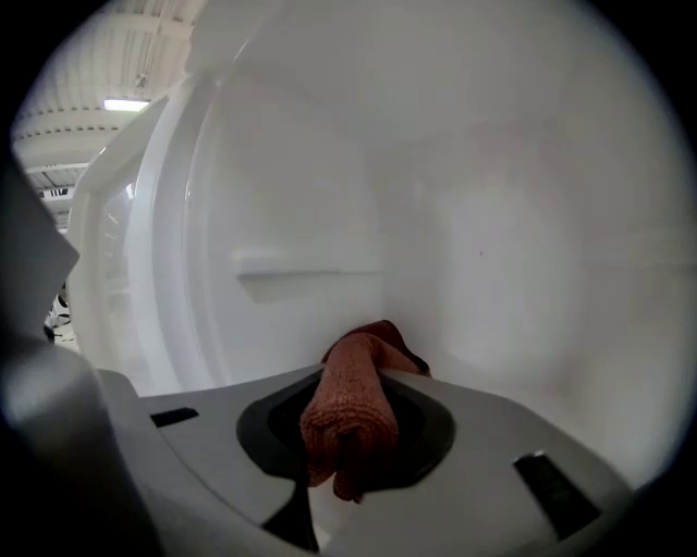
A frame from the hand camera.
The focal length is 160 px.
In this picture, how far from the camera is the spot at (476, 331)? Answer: 12.1cm.
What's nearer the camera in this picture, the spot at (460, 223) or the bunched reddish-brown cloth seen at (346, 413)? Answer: The bunched reddish-brown cloth seen at (346, 413).
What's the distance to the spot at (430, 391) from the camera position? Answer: 6.1cm.
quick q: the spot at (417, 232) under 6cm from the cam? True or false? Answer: False.
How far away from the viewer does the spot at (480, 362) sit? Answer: 11.7cm.
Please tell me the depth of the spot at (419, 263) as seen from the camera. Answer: 14.8cm.
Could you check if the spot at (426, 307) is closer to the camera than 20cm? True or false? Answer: True.
